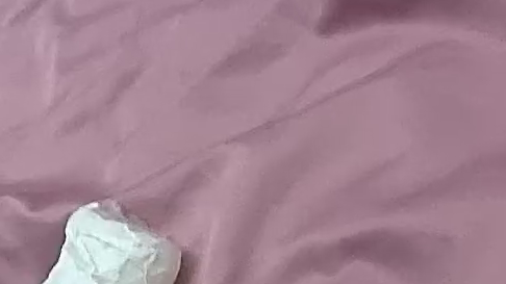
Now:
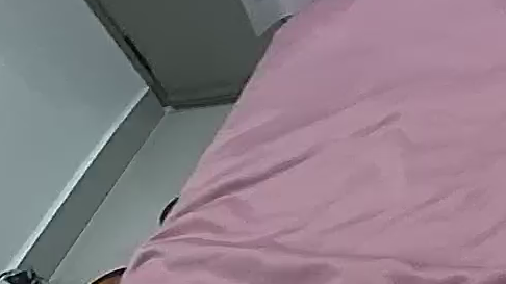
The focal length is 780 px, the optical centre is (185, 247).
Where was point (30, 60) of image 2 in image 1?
out of view
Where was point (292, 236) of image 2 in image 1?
out of view
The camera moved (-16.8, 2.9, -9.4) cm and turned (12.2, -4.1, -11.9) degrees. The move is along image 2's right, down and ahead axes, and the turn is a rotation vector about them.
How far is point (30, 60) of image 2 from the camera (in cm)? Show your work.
Same point in image 1: out of view, so can't triangulate
Depth by eye ≈ 159.9 cm
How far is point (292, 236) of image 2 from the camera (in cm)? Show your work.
Same point in image 1: out of view, so can't triangulate
Depth by eye ≈ 51.6 cm
